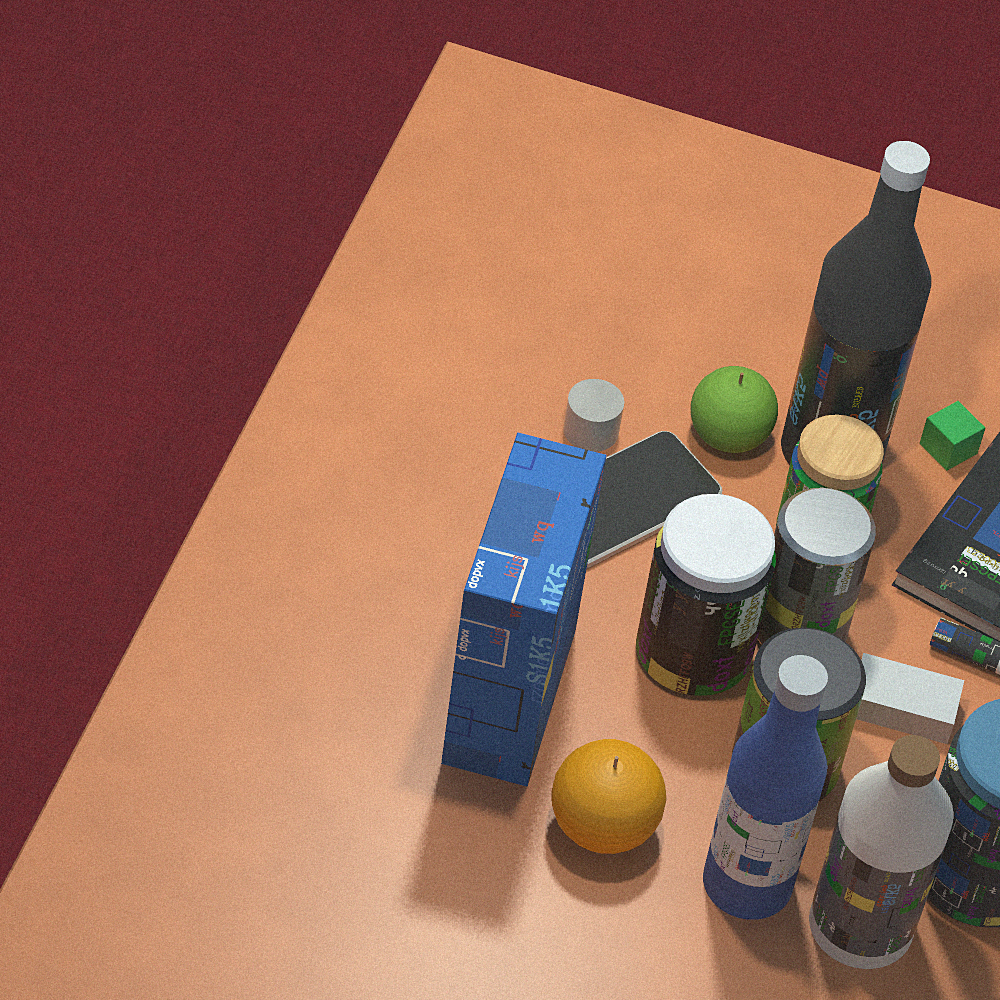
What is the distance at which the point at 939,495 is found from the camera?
243.0 centimetres

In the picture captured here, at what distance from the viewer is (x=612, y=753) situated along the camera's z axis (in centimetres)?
217.9

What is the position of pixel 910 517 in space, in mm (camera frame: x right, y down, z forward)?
(295, 13, 2415)

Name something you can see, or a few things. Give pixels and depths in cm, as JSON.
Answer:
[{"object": "block", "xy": [909, 699], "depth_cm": 228.3}]

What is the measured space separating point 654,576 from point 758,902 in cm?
22.8

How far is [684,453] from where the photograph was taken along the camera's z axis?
242.3 cm

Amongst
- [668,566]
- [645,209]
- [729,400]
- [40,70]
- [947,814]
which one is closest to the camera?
[947,814]

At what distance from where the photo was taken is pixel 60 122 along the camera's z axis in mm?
3681

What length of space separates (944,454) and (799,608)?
23.2 cm

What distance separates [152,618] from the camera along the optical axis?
229.9cm

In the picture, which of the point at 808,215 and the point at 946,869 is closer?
the point at 946,869

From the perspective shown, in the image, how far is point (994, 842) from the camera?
6.953 ft

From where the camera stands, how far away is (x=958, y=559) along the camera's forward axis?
2372 millimetres

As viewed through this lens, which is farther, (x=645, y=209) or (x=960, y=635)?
(x=645, y=209)

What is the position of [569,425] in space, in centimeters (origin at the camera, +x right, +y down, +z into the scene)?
(5.0, -5.4, 242.0)

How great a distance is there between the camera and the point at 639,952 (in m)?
2.166

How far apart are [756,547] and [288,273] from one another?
143.6 centimetres

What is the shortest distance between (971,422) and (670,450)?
0.723 feet
